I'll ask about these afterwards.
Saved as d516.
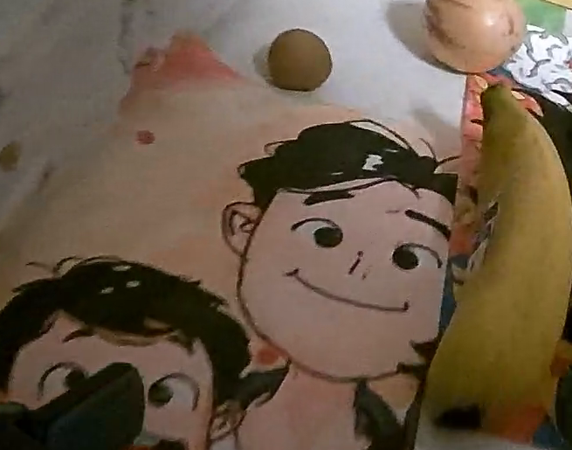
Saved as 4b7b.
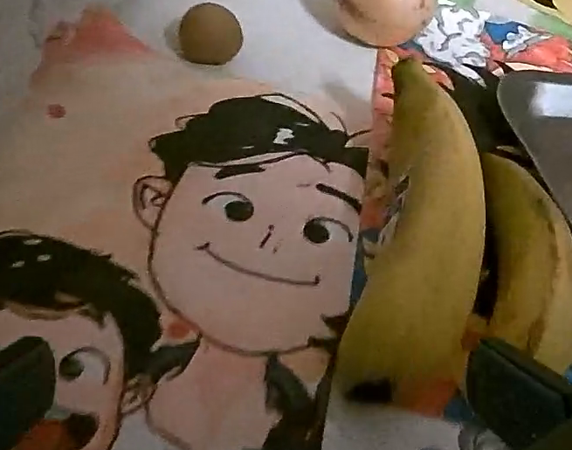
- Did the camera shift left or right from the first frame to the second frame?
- Right
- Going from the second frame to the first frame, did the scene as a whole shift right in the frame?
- Yes
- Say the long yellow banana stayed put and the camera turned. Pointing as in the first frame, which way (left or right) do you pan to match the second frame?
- Right
